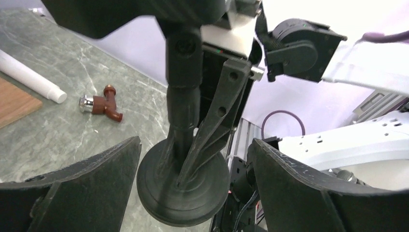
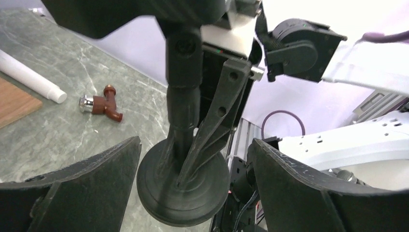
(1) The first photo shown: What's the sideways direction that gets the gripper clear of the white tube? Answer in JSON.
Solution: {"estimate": "right"}
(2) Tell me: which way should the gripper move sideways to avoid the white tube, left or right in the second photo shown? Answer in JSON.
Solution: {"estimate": "right"}
